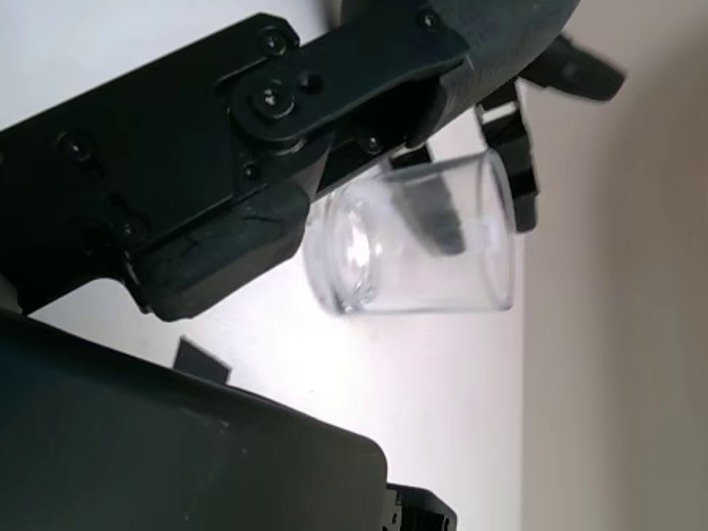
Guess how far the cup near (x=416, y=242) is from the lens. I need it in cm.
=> Maybe 29.3 centimetres.
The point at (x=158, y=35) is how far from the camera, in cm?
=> It's about 21.8 centimetres away.
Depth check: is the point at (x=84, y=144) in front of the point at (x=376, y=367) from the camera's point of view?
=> yes
